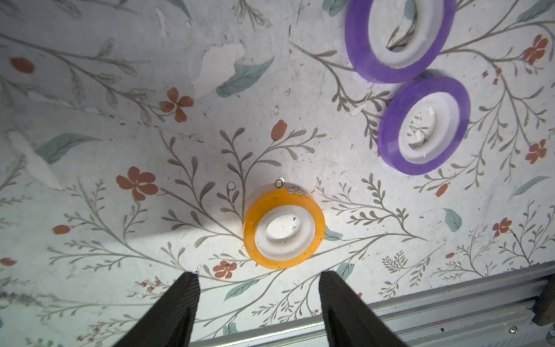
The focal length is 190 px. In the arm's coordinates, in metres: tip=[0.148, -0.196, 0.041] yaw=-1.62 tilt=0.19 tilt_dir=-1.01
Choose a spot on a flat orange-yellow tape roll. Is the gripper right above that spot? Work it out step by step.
Flat orange-yellow tape roll: pixel (249, 234)
Spot straight below the gripper: (255, 234)
Gap right in the picture ≈ -0.004 m
Gap up in the picture ≈ 0.000 m
Picture right, in the arm's axes = (cos(yaw), sin(yaw)) = (cos(-1.62), sin(-1.62)) = (-0.049, -0.999)
Picture up, in the arm's axes = (-sin(yaw), cos(yaw)) = (0.999, -0.049)
Move = gap right × picture right + gap up × picture up = -0.004 × (-0.049, -0.999) + 0.000 × (0.999, -0.049) = (0.000, 0.004) m
Goal = tip + move = (0.148, -0.196) + (0.000, 0.004) = (0.148, -0.192) m
Distance to move = √(0.000² + 0.004²) = 0.004 m
Lined up (within 0.02 m)? 0.004 < 0.02, so yes
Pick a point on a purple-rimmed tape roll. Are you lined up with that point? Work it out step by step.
Purple-rimmed tape roll: pixel (357, 45)
Spot straight below the gripper: (255, 234)
Gap right in the picture ≈ 0.055 m
Gap up in the picture ≈ 0.103 m
Picture right, in the arm's axes = (cos(yaw), sin(yaw)) = (cos(-1.62), sin(-1.62)) = (-0.049, -0.999)
Picture up, in the arm's axes = (-sin(yaw), cos(yaw)) = (0.999, -0.049)
Move = gap right × picture right + gap up × picture up = 0.055 × (-0.049, -0.999) + 0.103 × (0.999, -0.049) = (0.100, -0.060) m
Goal = tip + move = (0.148, -0.196) + (0.100, -0.060) = (0.248, -0.256) m
Distance to move = √(0.100² + (-0.060)²) = 0.117 m
Lined up (within 0.02 m)? 0.117 ≥ 0.02, so no
